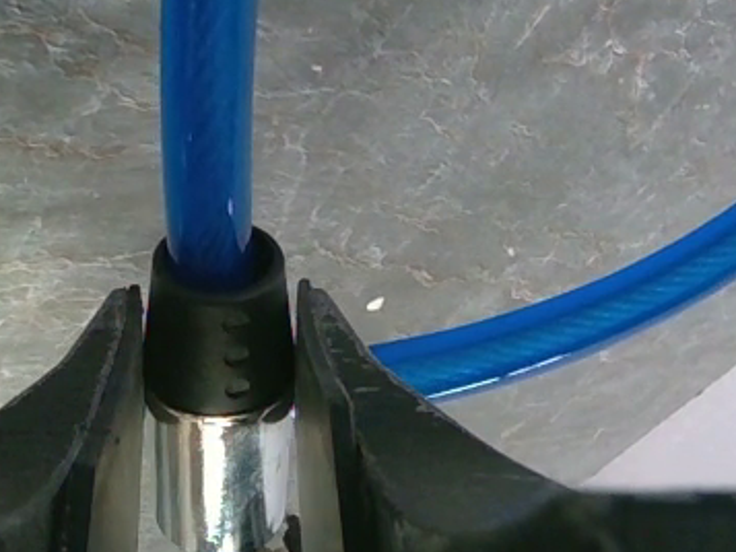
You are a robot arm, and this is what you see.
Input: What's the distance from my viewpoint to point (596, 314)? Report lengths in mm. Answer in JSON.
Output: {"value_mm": 175}
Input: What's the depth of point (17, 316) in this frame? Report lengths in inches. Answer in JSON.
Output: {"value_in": 7.4}
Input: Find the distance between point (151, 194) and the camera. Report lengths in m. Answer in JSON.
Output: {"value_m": 0.183}
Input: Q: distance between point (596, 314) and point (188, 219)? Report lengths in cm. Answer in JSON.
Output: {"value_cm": 9.0}
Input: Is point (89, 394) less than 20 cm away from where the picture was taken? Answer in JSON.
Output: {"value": true}
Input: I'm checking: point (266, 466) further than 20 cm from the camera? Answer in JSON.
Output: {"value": false}
